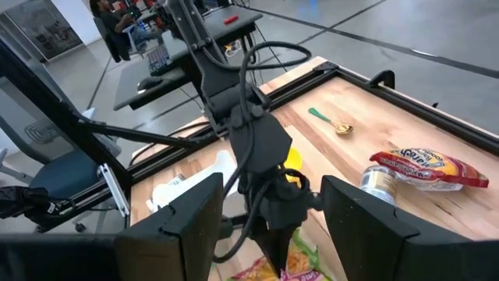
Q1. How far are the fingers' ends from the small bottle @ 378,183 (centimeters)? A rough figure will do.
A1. 38 cm

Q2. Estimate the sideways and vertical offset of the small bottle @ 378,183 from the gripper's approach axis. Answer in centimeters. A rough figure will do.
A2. 20 cm to the right; 16 cm down

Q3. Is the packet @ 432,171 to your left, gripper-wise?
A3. no

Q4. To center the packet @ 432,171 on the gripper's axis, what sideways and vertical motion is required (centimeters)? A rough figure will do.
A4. 27 cm to the right; 12 cm down

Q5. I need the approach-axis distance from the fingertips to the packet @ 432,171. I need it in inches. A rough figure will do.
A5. 10 in

